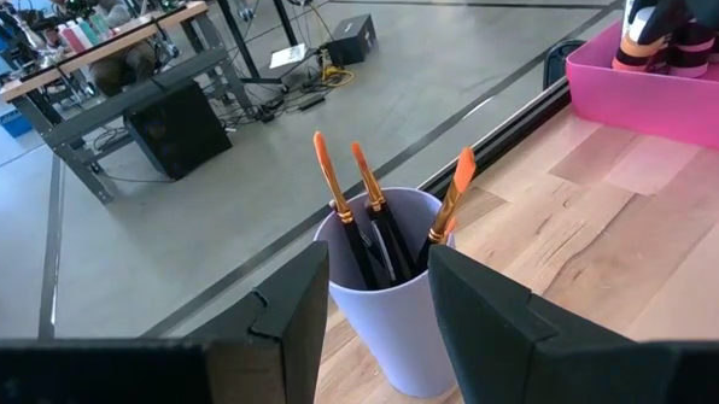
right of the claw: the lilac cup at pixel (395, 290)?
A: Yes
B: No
A
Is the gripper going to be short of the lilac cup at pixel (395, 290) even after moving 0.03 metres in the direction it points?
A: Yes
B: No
A
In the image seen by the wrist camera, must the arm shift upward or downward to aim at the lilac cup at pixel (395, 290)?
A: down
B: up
A
